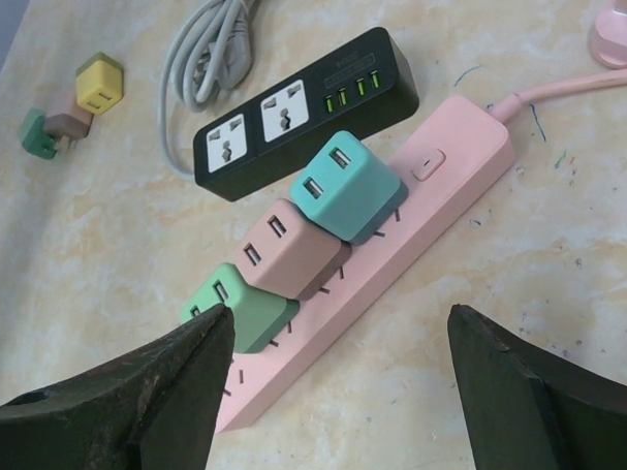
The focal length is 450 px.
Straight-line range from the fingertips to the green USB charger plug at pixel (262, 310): 3.4 inches.
